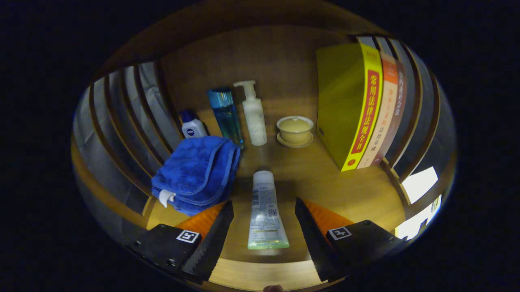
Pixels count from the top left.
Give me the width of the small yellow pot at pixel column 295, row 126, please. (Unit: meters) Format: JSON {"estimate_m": 0.066}
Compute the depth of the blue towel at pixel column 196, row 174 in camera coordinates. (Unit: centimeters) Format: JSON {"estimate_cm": 19.3}
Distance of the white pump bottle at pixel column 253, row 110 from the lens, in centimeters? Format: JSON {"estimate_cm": 27.9}
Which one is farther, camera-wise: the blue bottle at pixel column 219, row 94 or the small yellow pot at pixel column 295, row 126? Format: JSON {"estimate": "small yellow pot"}
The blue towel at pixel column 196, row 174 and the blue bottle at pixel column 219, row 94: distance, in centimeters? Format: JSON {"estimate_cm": 17.9}
